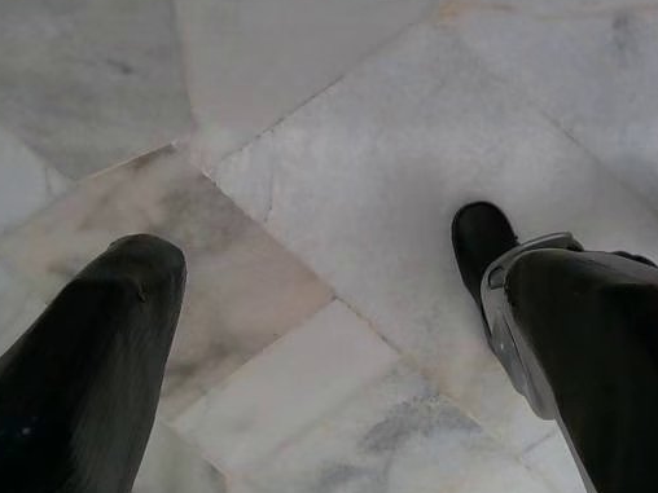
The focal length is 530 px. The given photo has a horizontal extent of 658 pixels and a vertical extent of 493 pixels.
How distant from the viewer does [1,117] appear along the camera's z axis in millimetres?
709

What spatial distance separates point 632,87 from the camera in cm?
58.0

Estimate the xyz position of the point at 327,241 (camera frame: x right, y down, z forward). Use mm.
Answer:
(-3, -6, 653)

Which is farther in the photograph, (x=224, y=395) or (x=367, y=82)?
(x=224, y=395)

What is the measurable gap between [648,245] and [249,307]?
481mm

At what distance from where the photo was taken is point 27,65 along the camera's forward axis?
690 millimetres

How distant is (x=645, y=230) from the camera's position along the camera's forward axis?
600mm

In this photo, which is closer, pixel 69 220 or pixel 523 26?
pixel 523 26

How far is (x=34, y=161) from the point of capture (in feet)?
2.327

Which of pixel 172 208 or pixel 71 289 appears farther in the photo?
pixel 172 208

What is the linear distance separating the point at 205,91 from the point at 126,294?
0.626 m

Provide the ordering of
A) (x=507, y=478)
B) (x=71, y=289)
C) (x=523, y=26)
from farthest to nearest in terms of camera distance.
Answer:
(x=507, y=478) → (x=523, y=26) → (x=71, y=289)

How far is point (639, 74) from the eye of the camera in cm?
57.7

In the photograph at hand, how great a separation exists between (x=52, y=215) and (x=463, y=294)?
56.0cm

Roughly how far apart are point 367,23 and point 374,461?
546 millimetres

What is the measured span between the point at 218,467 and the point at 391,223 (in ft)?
1.359

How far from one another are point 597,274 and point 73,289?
0.245 ft

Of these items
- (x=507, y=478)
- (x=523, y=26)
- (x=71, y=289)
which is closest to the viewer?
(x=71, y=289)

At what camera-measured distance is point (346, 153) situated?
0.635 meters

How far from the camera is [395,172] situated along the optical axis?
0.630 m

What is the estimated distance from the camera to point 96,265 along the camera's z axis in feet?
0.265

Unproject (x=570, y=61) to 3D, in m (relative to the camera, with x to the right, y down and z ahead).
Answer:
(0.271, -0.208, 0.585)

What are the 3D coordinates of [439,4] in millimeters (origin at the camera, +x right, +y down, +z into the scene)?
(127, -279, 596)
